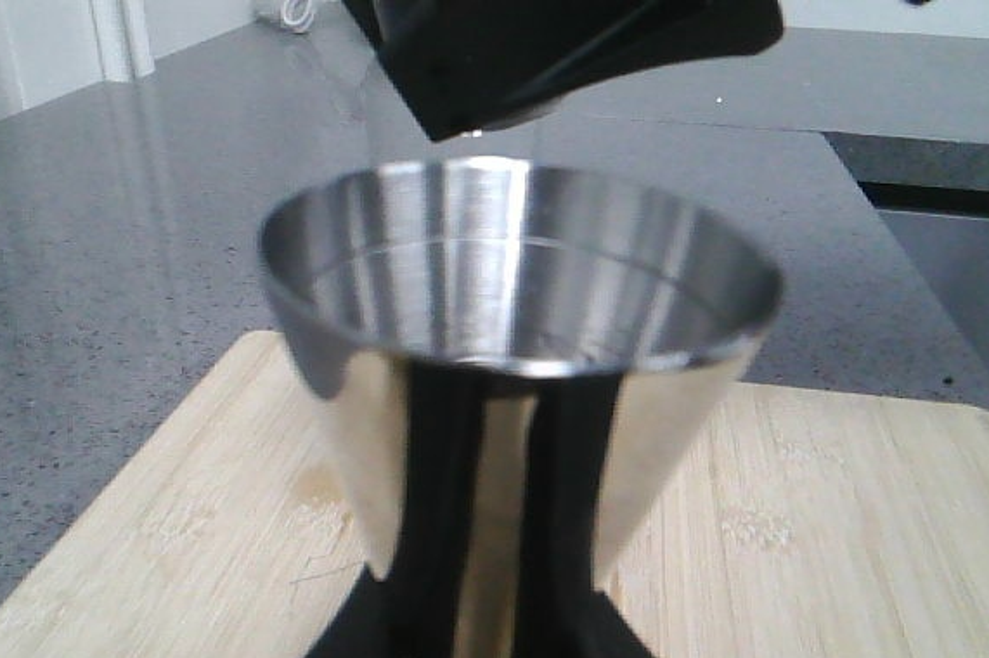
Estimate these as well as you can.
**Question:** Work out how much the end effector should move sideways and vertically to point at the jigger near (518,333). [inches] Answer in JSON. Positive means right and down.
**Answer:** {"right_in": 0.2, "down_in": -1.6}

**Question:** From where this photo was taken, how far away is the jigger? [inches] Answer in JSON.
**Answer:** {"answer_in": 4.1}

